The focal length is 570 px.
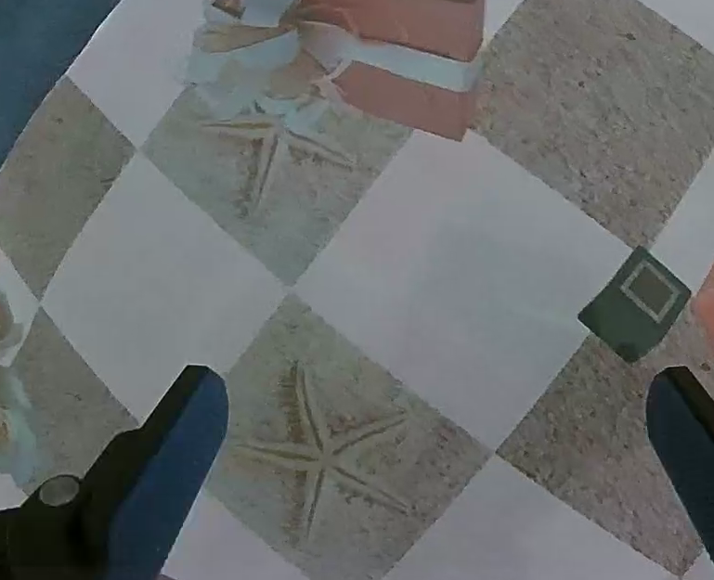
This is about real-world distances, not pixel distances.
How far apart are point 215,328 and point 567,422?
0.310ft

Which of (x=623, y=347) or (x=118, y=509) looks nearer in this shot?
(x=118, y=509)

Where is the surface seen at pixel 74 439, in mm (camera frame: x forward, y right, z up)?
(163, -91, -50)

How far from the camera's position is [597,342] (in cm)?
13.0

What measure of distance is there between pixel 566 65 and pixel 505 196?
0.130ft

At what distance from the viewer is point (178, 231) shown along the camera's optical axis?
15.6 cm

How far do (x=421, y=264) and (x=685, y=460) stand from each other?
7.8 centimetres

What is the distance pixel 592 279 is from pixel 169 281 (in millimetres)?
113

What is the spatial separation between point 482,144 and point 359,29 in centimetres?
4.8

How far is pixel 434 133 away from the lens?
0.141 metres

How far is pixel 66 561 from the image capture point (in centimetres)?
6.4

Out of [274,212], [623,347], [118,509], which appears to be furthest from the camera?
[274,212]

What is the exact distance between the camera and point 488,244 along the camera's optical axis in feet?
0.448

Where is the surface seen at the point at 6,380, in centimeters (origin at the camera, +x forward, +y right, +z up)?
(17.1, -12.3, -3.5)

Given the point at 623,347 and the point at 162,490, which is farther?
the point at 623,347

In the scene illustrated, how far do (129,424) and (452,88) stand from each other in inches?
5.23

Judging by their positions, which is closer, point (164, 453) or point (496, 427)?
point (164, 453)

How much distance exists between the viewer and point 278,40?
0.152 metres

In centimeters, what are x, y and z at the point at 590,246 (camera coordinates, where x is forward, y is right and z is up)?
(13.1, 5.7, 1.0)

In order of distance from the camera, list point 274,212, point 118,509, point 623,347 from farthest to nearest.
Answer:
point 274,212, point 623,347, point 118,509

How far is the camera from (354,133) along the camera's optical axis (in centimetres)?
14.5

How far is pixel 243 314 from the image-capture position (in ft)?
0.494

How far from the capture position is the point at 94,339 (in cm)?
16.2
